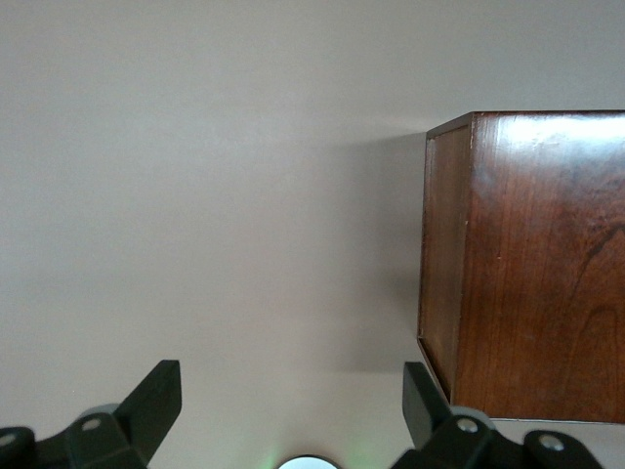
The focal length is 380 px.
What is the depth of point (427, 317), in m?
0.58
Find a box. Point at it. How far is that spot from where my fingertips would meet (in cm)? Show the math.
Where the fingertips would meet: at (291, 381), depth: about 16.4 cm
Box: at (527, 265), depth: about 40.0 cm
Ahead = object depth - fingertip depth = 40.0 - 16.4 = 23.6 cm
Right of the fingertips: about 23.6 cm
Down from the fingertips: about -3.4 cm
Distance = sqrt(ahead^2 + right^2 + down^2) = sqrt(23.6^2 + 23.6^2 + (-3.4)^2) = 33.5 cm
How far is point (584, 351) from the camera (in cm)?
41.2
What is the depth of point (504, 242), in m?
0.40
